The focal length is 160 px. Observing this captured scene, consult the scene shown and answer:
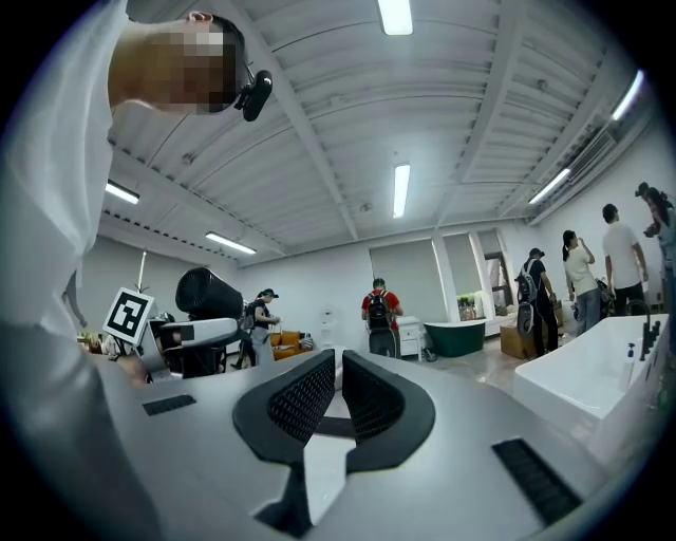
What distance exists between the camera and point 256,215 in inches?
97.00

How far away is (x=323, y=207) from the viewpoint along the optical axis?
255.5 cm

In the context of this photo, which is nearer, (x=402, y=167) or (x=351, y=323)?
(x=402, y=167)

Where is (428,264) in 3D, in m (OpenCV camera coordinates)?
(1.952, -0.124, 3.252)

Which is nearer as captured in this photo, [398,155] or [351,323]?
[398,155]

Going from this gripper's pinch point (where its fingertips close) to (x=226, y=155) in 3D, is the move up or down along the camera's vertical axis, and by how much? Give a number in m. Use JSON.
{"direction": "up", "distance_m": 1.317}

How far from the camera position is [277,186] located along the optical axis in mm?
1954

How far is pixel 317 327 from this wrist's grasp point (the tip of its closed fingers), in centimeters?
362.6

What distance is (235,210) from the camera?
7.401 ft

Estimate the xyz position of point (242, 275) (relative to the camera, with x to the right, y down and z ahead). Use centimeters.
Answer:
(-287.0, 14.6, 427.9)

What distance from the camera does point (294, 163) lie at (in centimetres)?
163.3

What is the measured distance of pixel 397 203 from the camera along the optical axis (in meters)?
2.117

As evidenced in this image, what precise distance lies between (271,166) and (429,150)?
6.316 feet

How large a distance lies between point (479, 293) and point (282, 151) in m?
4.367

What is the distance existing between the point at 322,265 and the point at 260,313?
1991 mm

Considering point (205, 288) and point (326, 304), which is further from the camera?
point (326, 304)

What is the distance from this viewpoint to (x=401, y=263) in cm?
340.5

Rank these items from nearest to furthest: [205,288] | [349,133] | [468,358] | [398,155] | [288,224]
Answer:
[205,288], [349,133], [398,155], [468,358], [288,224]

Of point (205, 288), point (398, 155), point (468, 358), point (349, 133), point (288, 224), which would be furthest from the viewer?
point (288, 224)

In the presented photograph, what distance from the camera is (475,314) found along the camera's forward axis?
9.396ft

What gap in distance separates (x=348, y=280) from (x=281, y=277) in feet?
5.650

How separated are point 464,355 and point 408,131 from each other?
11.019ft

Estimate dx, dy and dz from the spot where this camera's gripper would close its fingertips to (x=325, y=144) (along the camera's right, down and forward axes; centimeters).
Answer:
(-14.3, -141.5, 134.9)

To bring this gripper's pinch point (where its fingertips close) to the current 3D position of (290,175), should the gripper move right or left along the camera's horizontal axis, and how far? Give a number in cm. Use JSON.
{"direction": "left", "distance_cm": 61.6}

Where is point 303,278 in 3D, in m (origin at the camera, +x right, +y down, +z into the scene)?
(-0.872, 0.197, 3.795)

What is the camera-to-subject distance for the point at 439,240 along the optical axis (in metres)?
3.236

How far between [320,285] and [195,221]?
9.499ft
